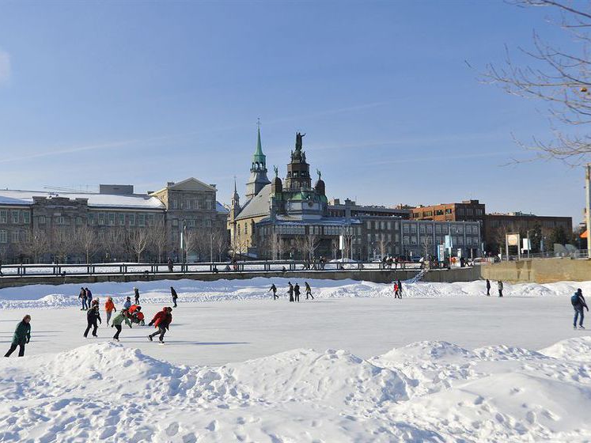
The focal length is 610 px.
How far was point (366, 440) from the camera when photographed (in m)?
8.11

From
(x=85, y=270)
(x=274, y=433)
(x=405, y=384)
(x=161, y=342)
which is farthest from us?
(x=85, y=270)

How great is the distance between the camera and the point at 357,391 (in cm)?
1158

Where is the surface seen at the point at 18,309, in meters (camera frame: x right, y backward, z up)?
(-15.93, -35.07, -5.08)

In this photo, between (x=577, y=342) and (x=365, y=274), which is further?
(x=365, y=274)

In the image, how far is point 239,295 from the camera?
44721 mm

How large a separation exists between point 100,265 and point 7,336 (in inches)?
1173

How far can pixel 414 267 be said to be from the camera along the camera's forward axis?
62585mm

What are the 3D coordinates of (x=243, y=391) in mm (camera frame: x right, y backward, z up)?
(-1020, -11914, -3318)

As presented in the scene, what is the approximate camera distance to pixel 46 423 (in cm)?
896

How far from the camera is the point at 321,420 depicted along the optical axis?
8921 mm

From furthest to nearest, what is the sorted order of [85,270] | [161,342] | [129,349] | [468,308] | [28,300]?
[85,270] → [28,300] → [468,308] → [161,342] → [129,349]

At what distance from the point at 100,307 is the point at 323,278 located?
25256 millimetres

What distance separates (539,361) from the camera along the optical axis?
13722mm

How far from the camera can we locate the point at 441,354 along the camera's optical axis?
14513 mm

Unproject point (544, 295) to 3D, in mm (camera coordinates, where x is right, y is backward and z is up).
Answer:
(18332, -44831, -5448)

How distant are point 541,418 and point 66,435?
7055 millimetres

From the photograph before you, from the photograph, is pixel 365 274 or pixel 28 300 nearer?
pixel 28 300

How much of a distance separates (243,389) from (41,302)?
3015 cm

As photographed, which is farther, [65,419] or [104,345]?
[104,345]

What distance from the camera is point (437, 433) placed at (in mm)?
8951

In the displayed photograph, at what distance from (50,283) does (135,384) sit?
37026mm

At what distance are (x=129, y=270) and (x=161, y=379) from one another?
49471mm
